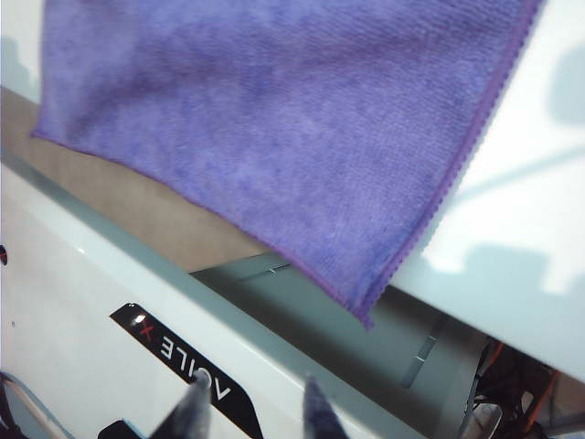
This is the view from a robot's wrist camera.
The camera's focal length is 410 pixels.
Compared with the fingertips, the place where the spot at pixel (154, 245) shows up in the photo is higher.
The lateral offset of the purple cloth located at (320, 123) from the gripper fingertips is 1.6 centimetres right.
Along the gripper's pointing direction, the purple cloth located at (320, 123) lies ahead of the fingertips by 11.1 centimetres.
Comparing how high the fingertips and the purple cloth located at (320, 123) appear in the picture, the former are lower.
